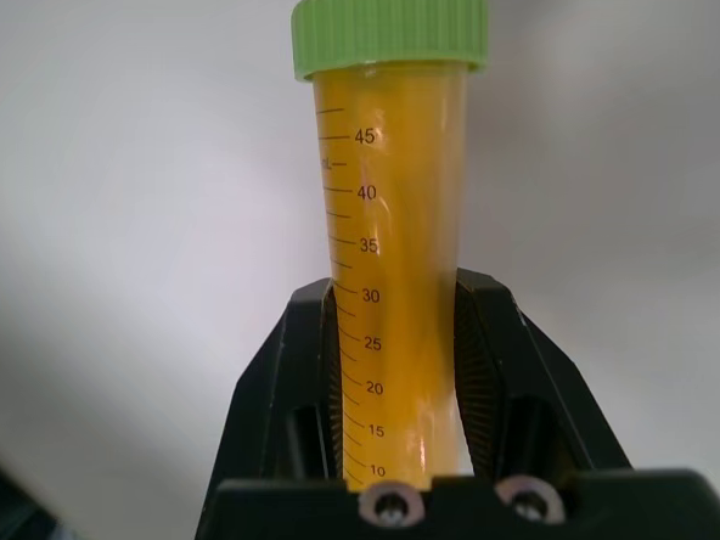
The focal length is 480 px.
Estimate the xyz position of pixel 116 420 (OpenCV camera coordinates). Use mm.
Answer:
(-88, 55, 171)

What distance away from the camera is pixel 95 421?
0.568ft

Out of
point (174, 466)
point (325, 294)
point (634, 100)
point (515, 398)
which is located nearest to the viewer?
point (515, 398)

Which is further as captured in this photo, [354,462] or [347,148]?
[354,462]

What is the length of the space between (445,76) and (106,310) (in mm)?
143

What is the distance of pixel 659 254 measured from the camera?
0.376ft

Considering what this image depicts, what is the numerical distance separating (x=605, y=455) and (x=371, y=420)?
0.157ft

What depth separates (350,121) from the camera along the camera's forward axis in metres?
0.080

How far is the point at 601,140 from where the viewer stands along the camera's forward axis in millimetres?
113

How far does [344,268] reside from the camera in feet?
0.296

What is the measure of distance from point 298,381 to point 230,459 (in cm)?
1.4

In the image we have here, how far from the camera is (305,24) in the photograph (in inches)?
3.01

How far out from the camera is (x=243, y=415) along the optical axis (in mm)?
65

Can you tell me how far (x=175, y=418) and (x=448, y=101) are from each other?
5.52 inches

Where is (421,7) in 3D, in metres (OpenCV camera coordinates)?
(0.009, -0.039, 0.070)

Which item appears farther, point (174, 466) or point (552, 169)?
point (174, 466)

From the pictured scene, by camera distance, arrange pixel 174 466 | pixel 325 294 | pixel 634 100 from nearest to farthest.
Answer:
pixel 325 294 → pixel 634 100 → pixel 174 466

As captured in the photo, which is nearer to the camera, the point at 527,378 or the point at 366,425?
the point at 527,378

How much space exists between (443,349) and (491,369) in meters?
0.024

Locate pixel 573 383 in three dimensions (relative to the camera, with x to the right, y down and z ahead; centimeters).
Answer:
(3.0, 1.6, 6.8)

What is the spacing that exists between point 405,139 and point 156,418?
13.9 centimetres

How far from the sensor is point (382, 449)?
9.9 centimetres

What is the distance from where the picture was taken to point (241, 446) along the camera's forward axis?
6.1 cm
